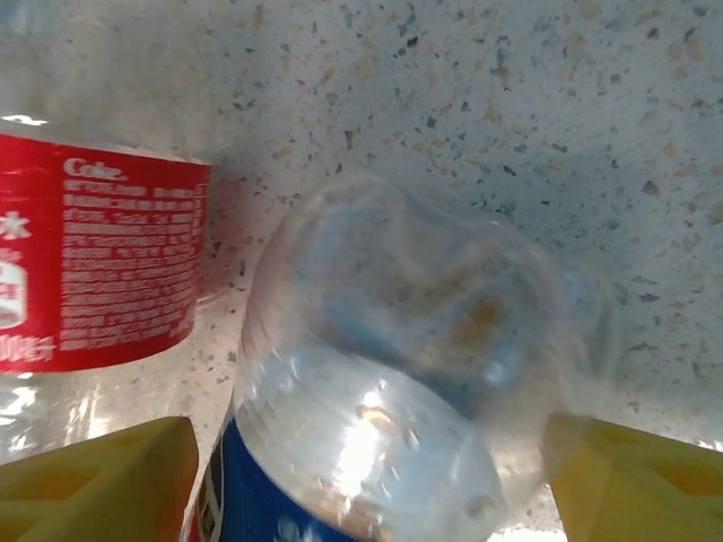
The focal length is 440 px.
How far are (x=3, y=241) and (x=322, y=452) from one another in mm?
71

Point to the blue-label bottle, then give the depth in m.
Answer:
(384, 384), 0.101 m

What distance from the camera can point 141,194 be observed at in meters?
0.090

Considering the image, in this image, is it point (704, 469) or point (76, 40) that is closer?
point (704, 469)

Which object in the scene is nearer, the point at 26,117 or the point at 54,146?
the point at 54,146

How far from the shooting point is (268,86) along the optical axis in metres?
0.122

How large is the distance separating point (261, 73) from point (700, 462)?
0.129m

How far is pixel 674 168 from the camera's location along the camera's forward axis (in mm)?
95

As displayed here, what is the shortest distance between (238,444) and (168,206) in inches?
2.08

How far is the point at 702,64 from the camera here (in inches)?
3.58

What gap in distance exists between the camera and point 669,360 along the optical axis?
0.327 feet

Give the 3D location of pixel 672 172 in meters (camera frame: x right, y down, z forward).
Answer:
(0.067, -0.022, 0.095)

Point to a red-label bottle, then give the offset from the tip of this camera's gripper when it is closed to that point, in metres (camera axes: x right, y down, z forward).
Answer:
(90,271), offset (-0.055, -0.035, -0.006)

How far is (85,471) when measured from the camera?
0.227 feet

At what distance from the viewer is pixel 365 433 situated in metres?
0.091

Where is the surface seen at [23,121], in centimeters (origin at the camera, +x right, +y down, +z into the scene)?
(-11.8, -5.3, 15.1)

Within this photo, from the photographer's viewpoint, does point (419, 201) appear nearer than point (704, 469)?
No

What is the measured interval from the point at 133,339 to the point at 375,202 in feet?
0.214

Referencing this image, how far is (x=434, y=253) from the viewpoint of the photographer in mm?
109
